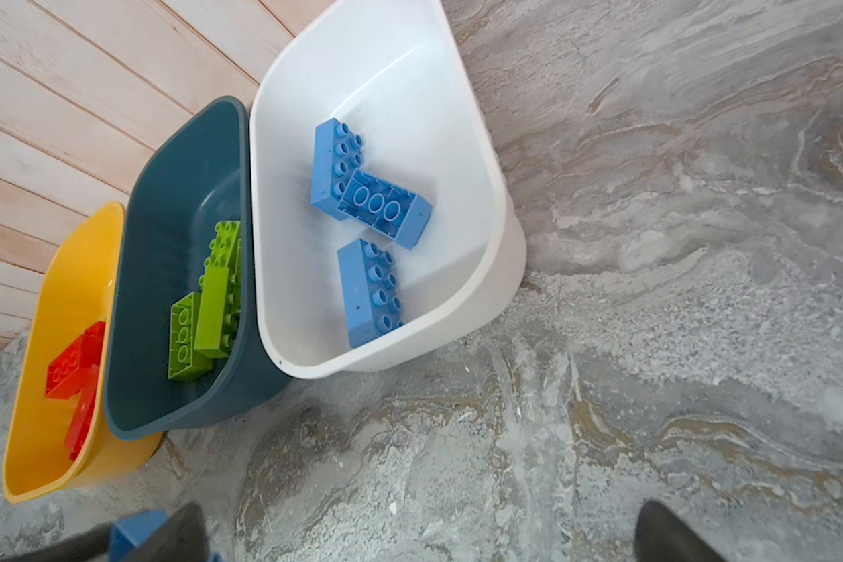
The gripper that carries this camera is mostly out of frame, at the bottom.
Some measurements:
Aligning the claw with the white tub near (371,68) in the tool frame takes 4.5 centimeters left and 6.4 centimeters up.
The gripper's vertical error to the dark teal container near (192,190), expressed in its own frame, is 4.4 centimeters down.
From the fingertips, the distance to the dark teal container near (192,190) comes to 44.2 centimeters.
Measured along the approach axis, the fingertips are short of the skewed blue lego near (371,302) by 17.0 centimeters.
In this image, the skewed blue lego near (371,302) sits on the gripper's left.
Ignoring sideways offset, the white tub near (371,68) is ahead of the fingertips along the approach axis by 33.0 centimeters.
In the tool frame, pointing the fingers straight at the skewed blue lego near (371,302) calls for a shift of 3.3 centimeters left and 4.7 centimeters down.
